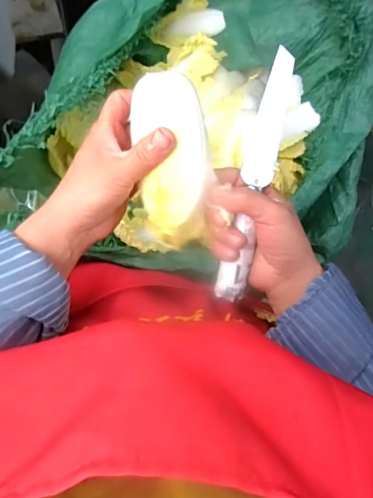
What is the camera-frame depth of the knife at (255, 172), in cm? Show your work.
Opposite edges: (283, 46), (227, 300)
Actual size parallel to the image plane ≈ 22.2 cm
Size in the image = √((283 - 227)² + (300 - 46)²) = 260 px
Focal length ≈ 400 px
Distance from the camera = focal length × actual size / size in the image = 400 × 22.2 / 260 = 34.2 cm
